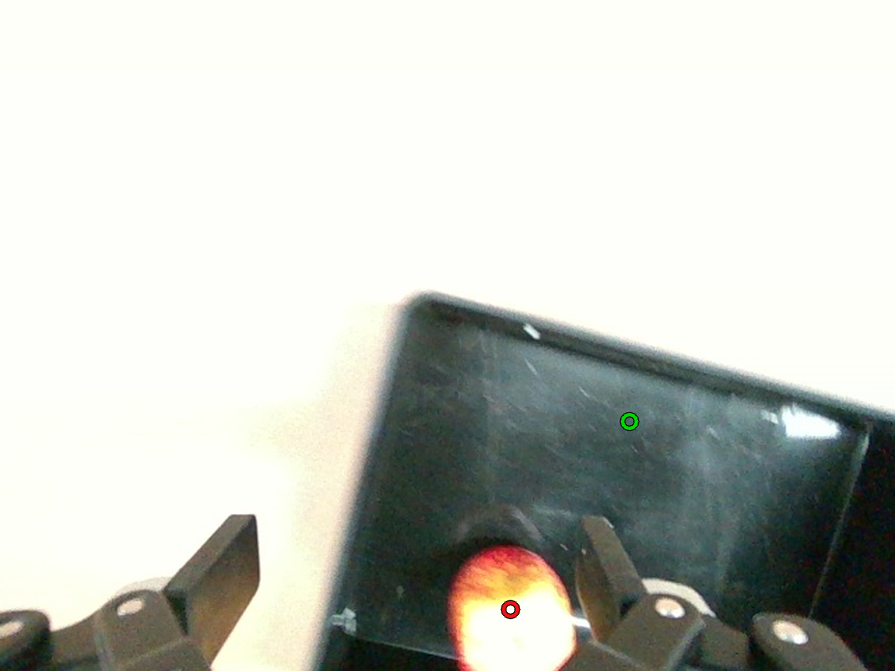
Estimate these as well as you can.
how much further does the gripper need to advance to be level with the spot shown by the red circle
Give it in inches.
Along the gripper's pointing direction, the spot shown by the red circle lies ahead of the fingertips by 4.7 inches.
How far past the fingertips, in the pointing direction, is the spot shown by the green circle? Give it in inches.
The approach-axis offset between the TCP and the spot shown by the green circle is 7.1 inches.
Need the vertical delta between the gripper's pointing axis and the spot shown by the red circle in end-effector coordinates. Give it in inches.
From the hand camera's perspective, the spot shown by the red circle is offset from the gripper centerline by 3.6 inches down.
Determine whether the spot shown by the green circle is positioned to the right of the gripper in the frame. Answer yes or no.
Yes
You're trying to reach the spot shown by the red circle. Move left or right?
In the photo, the spot shown by the red circle is found to the right of the gripper.
